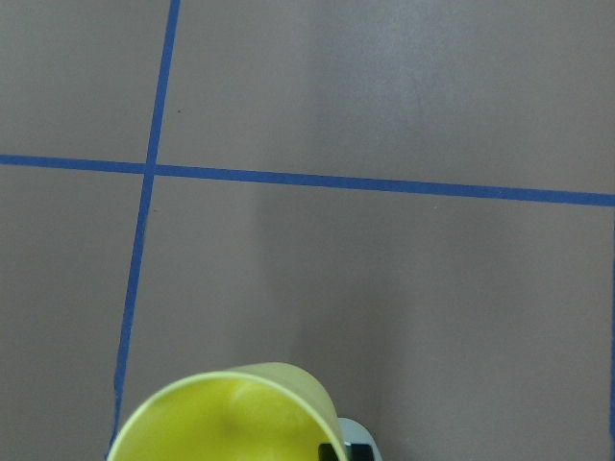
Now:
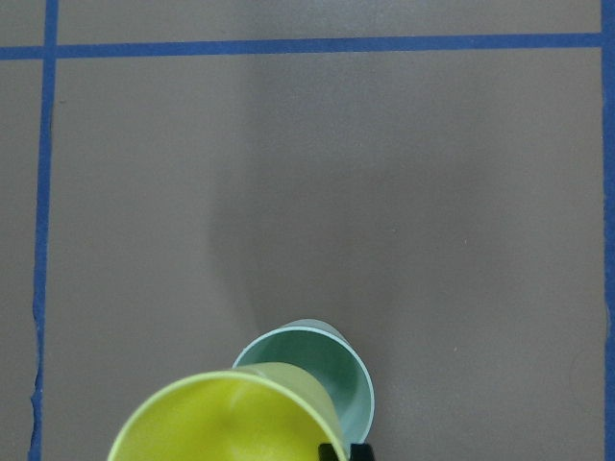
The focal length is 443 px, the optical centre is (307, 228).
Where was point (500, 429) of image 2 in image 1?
out of view
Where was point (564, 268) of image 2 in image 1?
out of view
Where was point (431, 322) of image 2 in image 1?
[506, 390]
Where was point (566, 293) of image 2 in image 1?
out of view
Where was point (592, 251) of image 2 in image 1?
out of view
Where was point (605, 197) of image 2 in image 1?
out of view
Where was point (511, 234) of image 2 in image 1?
[588, 305]
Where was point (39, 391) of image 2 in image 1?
hidden
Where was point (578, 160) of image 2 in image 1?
out of view
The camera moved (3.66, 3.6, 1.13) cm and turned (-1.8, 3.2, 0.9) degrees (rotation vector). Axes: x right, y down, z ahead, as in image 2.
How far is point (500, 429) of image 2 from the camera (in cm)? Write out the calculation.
Match in image 1: out of view, so can't triangulate
Depth by eye ≈ 30.0 cm
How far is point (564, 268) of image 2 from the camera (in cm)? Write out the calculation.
Match in image 1: out of view, so can't triangulate
Depth by eye ≈ 30.0 cm
